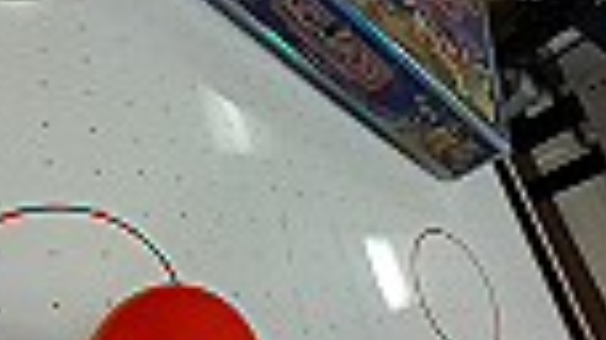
If I'm looking through this camera, how far away is the surface at (470, 82)? 506 mm
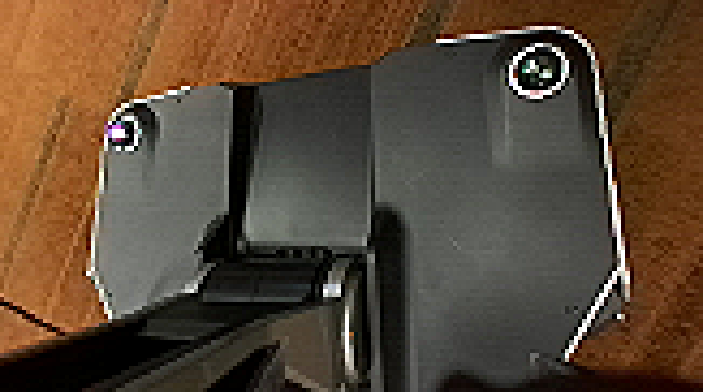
If I'm looking through this camera, how far away is the surface at (252, 152)? 511 mm
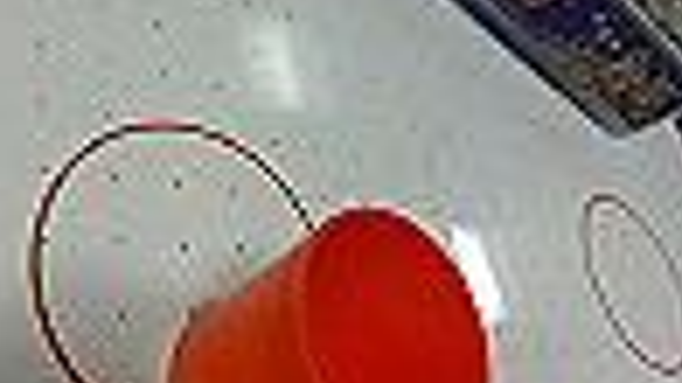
If I'm looking through this camera, how far away is the surface at (31, 149)? 210 mm
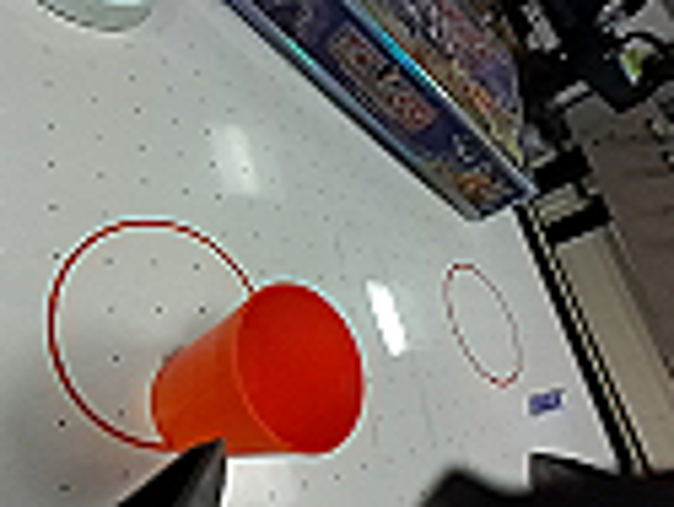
If I'm looking through this camera, how far away is the surface at (493, 132)? 522 mm
